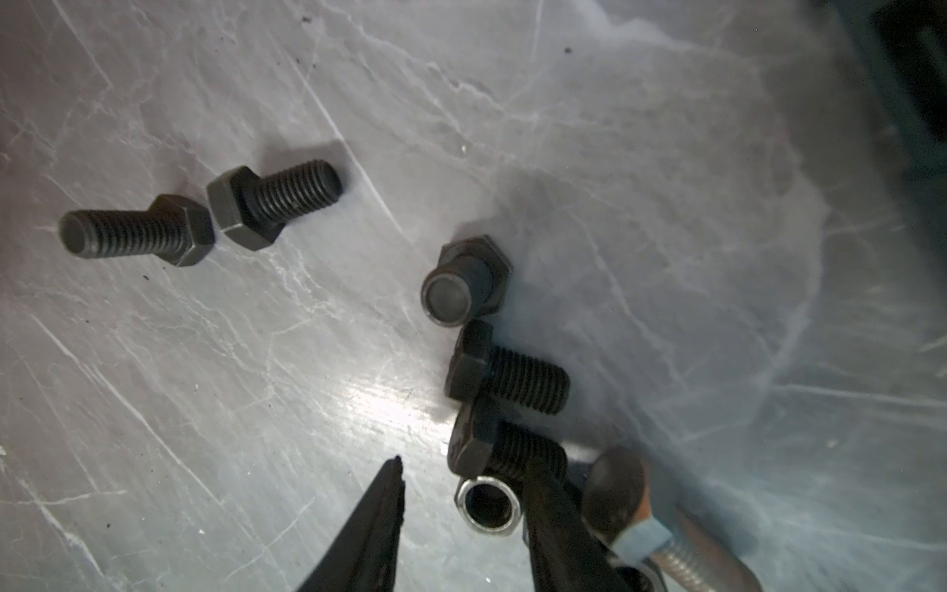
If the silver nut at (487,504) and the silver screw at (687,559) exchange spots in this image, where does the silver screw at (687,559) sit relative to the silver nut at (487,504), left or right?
left
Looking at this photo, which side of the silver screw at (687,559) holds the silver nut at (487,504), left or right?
left
